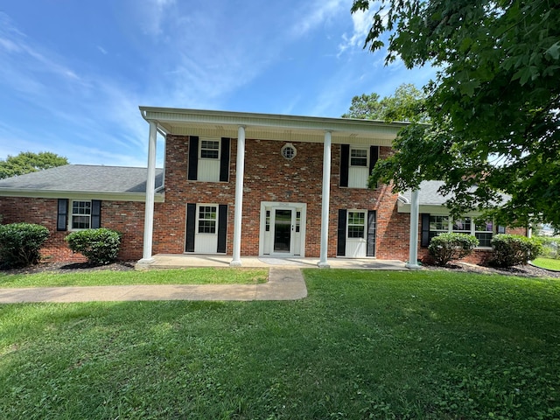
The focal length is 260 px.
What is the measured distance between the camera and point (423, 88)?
17.6 feet

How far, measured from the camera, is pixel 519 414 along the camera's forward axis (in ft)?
7.03

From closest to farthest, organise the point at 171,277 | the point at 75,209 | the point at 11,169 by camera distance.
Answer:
1. the point at 171,277
2. the point at 75,209
3. the point at 11,169

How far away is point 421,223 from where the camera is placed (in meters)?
10.7

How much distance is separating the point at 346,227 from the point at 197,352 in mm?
8694

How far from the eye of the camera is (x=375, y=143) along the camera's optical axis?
1059 centimetres

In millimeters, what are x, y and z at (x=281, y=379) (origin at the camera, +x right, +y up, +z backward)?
(13, -1718, -2594)

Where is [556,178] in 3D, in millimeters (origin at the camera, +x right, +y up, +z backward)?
(4052, 454, -3740)

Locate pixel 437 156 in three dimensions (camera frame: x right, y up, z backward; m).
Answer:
(2.75, 0.94, -4.48)

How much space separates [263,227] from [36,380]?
8.39m

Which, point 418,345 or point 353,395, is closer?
point 353,395

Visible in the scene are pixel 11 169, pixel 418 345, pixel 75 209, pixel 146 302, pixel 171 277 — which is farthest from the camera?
pixel 11 169

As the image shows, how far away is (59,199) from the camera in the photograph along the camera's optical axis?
9859 mm

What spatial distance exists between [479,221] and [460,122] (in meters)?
3.78

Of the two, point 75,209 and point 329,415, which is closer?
point 329,415

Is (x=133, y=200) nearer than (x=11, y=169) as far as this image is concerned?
Yes

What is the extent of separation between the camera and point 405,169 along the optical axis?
16.4ft

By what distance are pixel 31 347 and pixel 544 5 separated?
6205 millimetres

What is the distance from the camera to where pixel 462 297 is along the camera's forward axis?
5.52 m

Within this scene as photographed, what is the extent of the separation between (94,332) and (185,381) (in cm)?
198

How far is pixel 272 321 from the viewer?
4.04m

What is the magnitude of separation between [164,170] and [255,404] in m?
10.0

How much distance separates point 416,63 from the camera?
4.20 metres
